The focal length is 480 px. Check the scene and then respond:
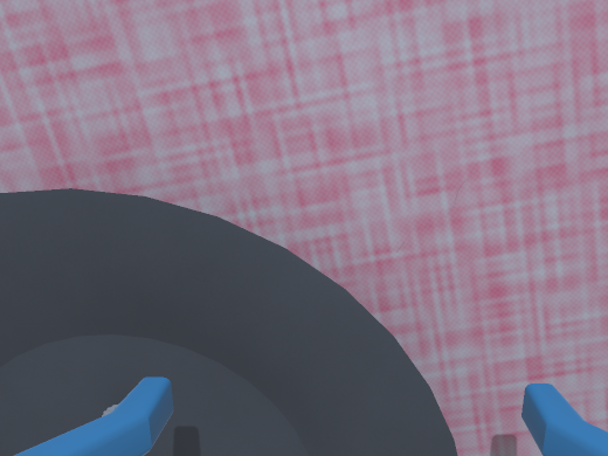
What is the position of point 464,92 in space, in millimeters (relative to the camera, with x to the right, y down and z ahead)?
(44, -37, 129)

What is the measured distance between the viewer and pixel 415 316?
0.148 metres

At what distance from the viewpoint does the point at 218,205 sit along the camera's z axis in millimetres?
146

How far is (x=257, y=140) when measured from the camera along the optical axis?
14.0cm

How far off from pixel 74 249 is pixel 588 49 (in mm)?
151

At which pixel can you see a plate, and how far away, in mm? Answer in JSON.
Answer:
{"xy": [191, 316], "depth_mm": 147}

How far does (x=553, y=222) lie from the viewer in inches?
5.32

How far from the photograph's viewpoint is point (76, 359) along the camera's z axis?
161 millimetres

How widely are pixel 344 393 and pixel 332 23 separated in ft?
0.347

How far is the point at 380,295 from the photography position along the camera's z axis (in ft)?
0.484

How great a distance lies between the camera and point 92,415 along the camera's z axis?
16.6cm

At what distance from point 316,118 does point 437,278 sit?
0.060 metres

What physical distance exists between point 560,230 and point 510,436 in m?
0.072

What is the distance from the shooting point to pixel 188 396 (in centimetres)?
16.0

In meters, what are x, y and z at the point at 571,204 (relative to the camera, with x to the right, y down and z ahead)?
(0.077, -0.007, 0.133)
